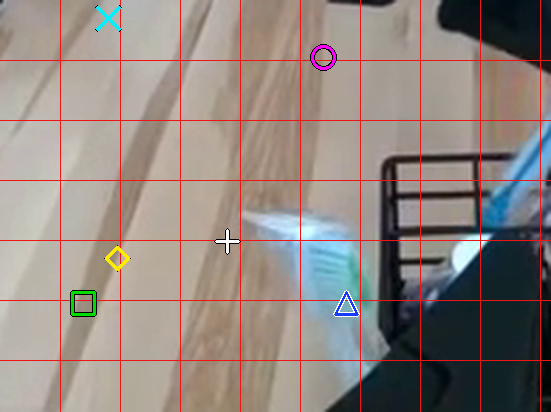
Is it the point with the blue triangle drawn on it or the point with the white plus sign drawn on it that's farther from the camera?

The point with the white plus sign drawn on it is farther.

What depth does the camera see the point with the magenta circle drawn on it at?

Depth: 58.0 centimetres.

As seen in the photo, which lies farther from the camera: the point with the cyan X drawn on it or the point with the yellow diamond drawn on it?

The point with the cyan X drawn on it is further away.

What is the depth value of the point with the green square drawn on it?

It's 47.3 centimetres away.

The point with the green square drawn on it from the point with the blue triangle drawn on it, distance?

Roughly 26.3 centimetres.

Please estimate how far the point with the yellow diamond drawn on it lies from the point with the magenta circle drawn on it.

Close to 18.4 centimetres.

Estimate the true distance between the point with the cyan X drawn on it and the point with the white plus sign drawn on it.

That's roughly 21.8 centimetres.

